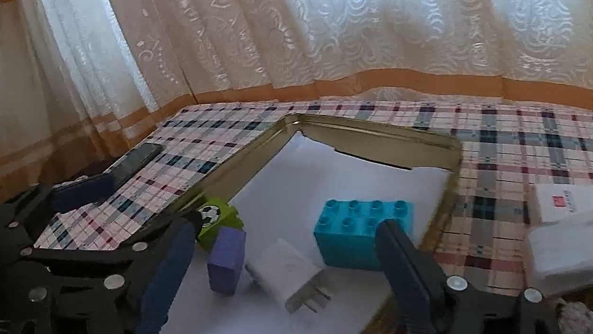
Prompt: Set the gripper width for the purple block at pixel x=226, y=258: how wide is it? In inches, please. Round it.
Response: ~1 in

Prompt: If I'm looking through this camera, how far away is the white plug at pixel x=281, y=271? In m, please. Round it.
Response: ~0.19 m

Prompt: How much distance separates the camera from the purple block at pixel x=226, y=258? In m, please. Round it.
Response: ~0.19 m

